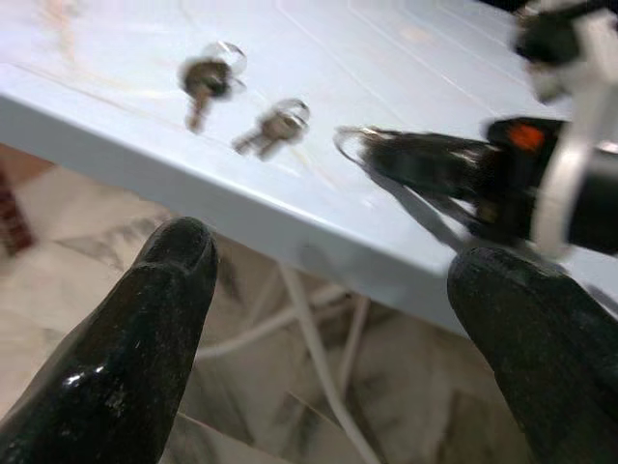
Give the depth of the surface at [525, 143] relative to the camera.
a) 0.121 m
b) 0.253 m
c) 0.175 m
c
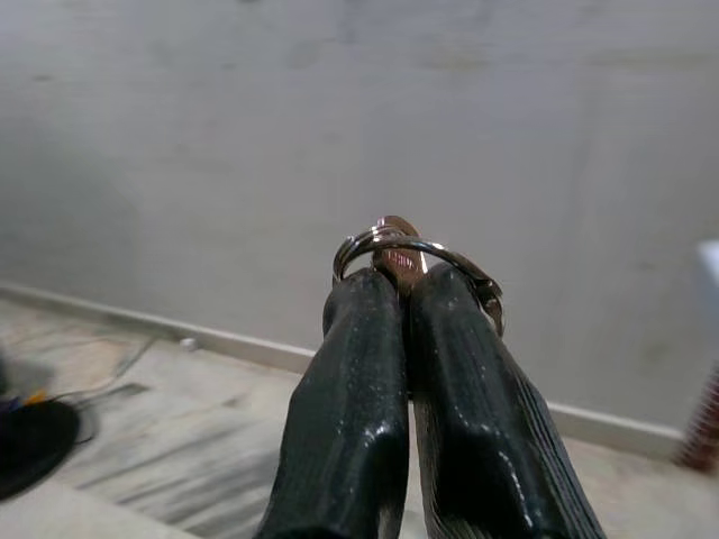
Give the depth of the surface at [402, 42] relative to the camera.
a) 0.338 m
b) 1.204 m
c) 0.788 m
d) 0.516 m
c
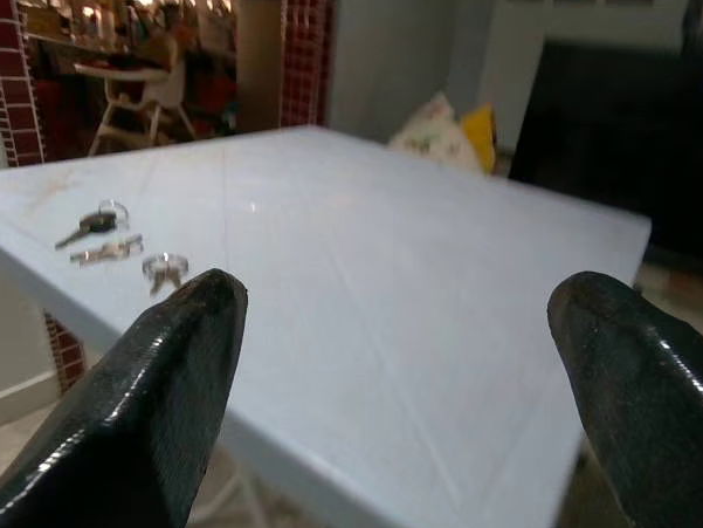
Give the depth of the surface at [342, 381] relative to the camera.
a) 0.176 m
b) 0.652 m
c) 0.338 m
d) 0.091 m
c
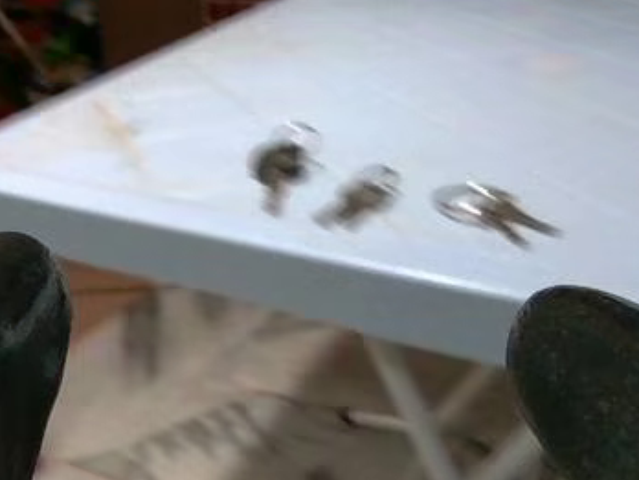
Give the depth of the surface at [447, 245] relative to the camera.
a) 0.401 m
b) 0.256 m
a
